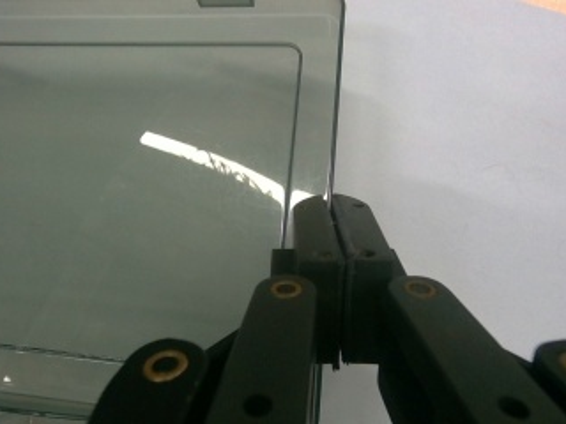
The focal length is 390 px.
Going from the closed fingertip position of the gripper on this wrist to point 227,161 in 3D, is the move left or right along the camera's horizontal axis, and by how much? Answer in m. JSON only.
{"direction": "left", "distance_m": 0.033}

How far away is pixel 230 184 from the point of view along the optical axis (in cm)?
14.4

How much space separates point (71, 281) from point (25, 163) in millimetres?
60

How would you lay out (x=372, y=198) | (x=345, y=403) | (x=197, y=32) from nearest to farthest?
1. (x=345, y=403)
2. (x=372, y=198)
3. (x=197, y=32)

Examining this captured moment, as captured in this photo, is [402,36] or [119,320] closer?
[119,320]

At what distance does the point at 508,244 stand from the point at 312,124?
3.32 inches

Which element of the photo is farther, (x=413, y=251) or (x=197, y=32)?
(x=197, y=32)

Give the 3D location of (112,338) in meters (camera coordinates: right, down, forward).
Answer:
(-0.057, 0.042, 0.129)

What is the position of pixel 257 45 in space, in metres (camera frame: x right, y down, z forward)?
(-0.011, -0.072, 0.166)

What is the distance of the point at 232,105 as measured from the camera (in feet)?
0.52

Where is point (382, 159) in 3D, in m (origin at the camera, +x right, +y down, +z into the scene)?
(0.039, -0.021, 0.150)

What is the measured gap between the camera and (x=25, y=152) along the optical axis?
0.539 feet

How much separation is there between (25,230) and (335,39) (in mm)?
146

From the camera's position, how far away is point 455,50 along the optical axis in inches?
6.32

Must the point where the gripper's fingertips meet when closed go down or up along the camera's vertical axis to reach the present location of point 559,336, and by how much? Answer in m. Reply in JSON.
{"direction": "down", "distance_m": 0.035}

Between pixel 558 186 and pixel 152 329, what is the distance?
0.503 ft

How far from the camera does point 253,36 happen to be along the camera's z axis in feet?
0.55

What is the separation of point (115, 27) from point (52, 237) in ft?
0.33

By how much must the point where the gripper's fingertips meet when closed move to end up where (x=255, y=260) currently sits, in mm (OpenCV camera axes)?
(-21, 10, 19)

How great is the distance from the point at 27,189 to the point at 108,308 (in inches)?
2.58

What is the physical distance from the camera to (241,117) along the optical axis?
15.6 cm

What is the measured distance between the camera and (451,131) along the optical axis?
150 mm

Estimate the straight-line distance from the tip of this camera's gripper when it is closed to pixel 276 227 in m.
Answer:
0.03

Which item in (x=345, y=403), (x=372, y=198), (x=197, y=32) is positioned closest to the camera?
(x=345, y=403)

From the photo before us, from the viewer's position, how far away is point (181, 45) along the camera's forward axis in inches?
6.73

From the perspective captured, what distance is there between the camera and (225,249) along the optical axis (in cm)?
13.4

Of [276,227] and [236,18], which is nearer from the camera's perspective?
[276,227]
